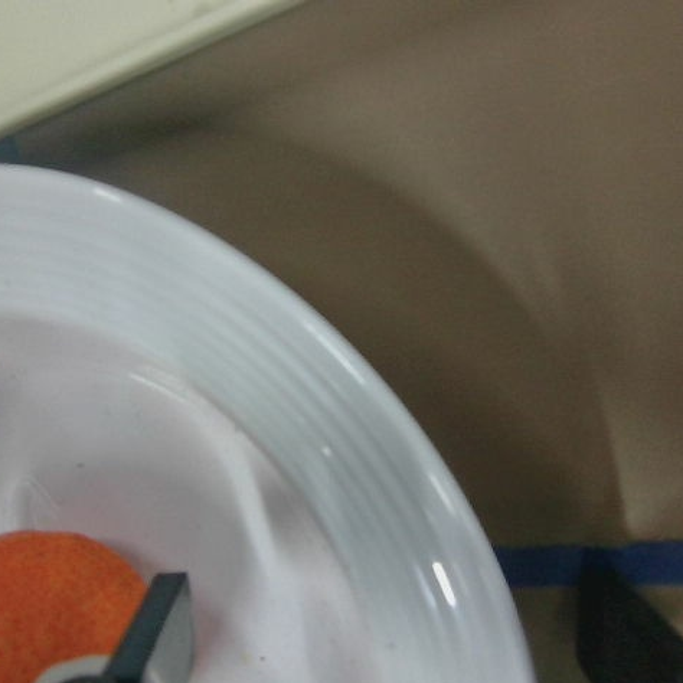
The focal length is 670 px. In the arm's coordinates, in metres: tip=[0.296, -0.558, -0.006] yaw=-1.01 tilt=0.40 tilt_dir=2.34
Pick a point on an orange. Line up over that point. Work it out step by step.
Orange: at (28, 601)
Where the gripper would land: (379, 587)
Gap right in the picture: about -0.067 m
Gap up in the picture: about 0.007 m, after correcting for the viewing angle (in raw pixels, the point is below the landing spot)
Picture right, in the arm's axes = (cos(yaw), sin(yaw)) = (cos(-1.01), sin(-1.01)) = (0.532, -0.847)
Picture up, in the arm's axes = (-sin(yaw), cos(yaw)) = (0.847, 0.532)
Move = gap right * picture right + gap up * picture up = -0.067 * (0.532, -0.847) + 0.007 * (0.847, 0.532) = (-0.030, 0.060) m
New position = tip + move = (0.296, -0.558) + (-0.030, 0.060) = (0.266, -0.498) m
Distance to move = sqrt((-0.030)^2 + 0.060^2) = 0.067 m
Already lined up (within 0.02 m)? 0.067 >= 0.02, so no
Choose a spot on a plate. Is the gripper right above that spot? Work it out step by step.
Plate: at (85, 368)
Where the gripper would land: (379, 587)
Gap right in the picture: about -0.067 m
Gap up in the picture: about 0.054 m
Picture right, in the arm's axes = (cos(yaw), sin(yaw)) = (cos(-1.01), sin(-1.01)) = (0.532, -0.847)
Picture up, in the arm's axes = (-sin(yaw), cos(yaw)) = (0.847, 0.532)
Move = gap right * picture right + gap up * picture up = -0.067 * (0.532, -0.847) + 0.054 * (0.847, 0.532) = (0.010, 0.085) m
New position = tip + move = (0.296, -0.558) + (0.010, 0.085) = (0.306, -0.473) m
Distance to move = sqrt(0.010^2 + 0.085^2) = 0.086 m
Lined up (within 0.02 m)? 0.086 >= 0.02, so no
